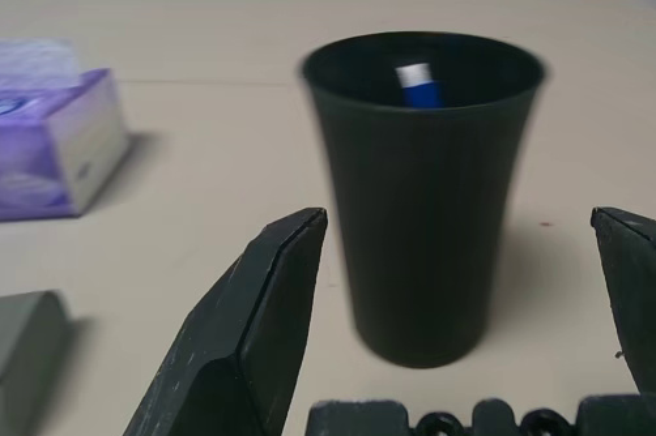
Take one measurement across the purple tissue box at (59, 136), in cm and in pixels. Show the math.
True span ~ 7.1 cm
Opposite edges: (56, 89), (64, 215)
Span in the image = sqrt((64 - 56)**2 + (215 - 89)**2) = 126 px
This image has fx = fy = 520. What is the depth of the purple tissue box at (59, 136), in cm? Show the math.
Depth = focal length * true span / span in the image = 520 * 7.1 / 126 = 29.3 cm
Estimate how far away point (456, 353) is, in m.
0.204
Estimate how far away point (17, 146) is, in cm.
26.9
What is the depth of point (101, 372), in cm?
20.2
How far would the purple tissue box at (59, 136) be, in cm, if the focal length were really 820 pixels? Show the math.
Depth = focal length * true span / span in the image = 820 * 7.1 / 126 = 46.2 cm
